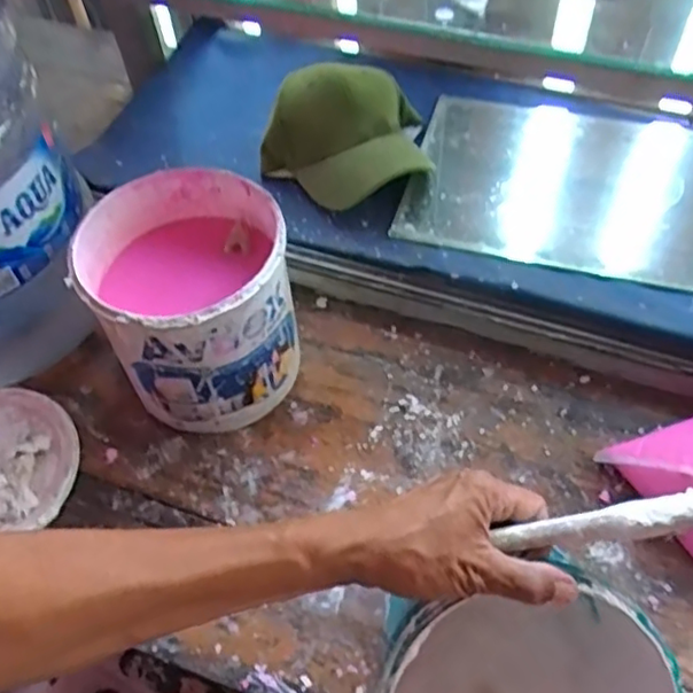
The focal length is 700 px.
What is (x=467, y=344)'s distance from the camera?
30.15 inches

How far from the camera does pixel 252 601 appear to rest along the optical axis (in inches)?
14.09

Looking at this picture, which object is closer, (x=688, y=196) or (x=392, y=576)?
(x=392, y=576)

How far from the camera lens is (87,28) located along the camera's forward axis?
47.08 inches

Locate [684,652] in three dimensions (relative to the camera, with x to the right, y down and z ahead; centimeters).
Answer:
(27.4, 24.8, 56.6)

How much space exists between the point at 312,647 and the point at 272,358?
0.257 m

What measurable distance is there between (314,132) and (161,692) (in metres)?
0.994

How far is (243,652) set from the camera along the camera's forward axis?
0.579 meters

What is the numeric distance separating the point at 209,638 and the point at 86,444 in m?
0.238

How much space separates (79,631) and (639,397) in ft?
1.870

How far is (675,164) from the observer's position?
109.5 cm

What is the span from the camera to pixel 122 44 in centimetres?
103.4

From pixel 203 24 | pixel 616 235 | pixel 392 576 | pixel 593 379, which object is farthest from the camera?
pixel 616 235

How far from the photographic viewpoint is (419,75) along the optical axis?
1051 millimetres

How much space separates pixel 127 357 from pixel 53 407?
16.6 cm

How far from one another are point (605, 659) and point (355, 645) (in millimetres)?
198

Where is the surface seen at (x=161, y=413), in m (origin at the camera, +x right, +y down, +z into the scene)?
(-0.183, 0.066, 0.689)

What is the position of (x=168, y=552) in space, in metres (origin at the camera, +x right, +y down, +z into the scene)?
(-0.087, 0.100, 0.339)

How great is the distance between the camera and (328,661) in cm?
57.2

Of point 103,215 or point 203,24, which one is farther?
point 203,24

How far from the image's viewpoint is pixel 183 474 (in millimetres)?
680

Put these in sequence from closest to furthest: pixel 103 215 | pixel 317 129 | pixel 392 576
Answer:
pixel 392 576, pixel 103 215, pixel 317 129

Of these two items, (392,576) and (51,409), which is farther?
(51,409)
